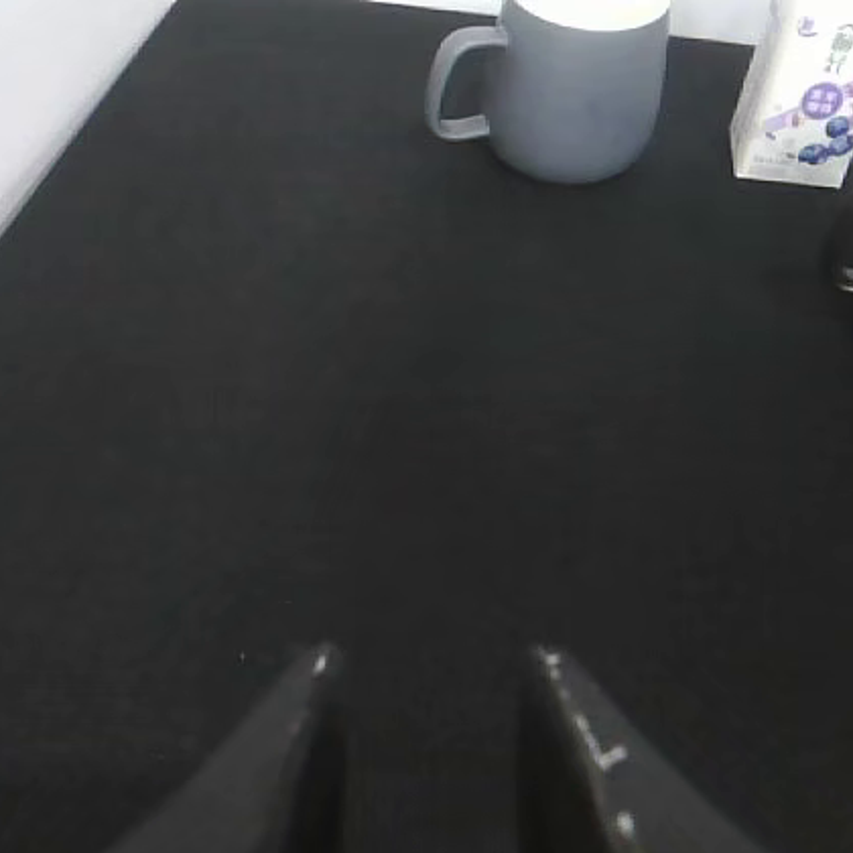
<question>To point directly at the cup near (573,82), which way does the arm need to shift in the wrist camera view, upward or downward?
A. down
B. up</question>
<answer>B.</answer>
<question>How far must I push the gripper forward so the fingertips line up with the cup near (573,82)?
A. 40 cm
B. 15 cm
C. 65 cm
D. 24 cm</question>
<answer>A.</answer>
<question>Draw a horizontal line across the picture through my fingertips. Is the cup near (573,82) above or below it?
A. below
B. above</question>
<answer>B.</answer>
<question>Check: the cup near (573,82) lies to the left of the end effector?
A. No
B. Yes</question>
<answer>A.</answer>
